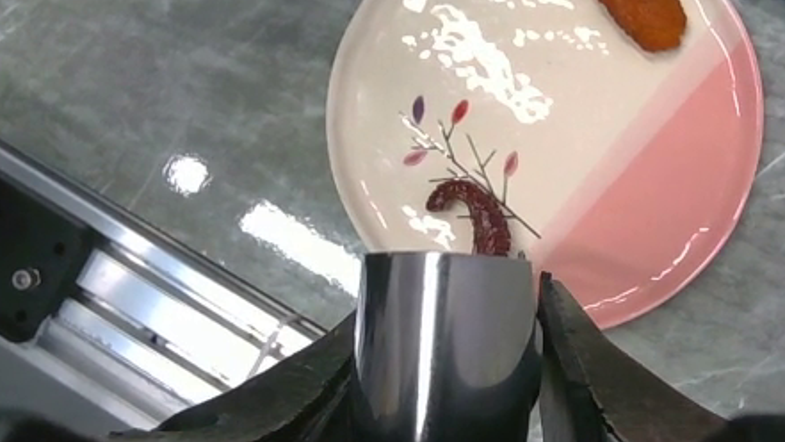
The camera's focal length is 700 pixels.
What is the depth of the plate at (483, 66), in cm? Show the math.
Real size ≈ 20.7 cm
Edges: (345, 33), (754, 168)
Apparent size = √((754 − 345)² + (168 − 33)²) = 431 px
Distance = focal length × real size / apparent size = 700 × 20.7 / 431 = 33.6 cm
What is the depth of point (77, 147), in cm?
36.6
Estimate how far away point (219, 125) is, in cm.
36.1
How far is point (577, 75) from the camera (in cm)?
34.2
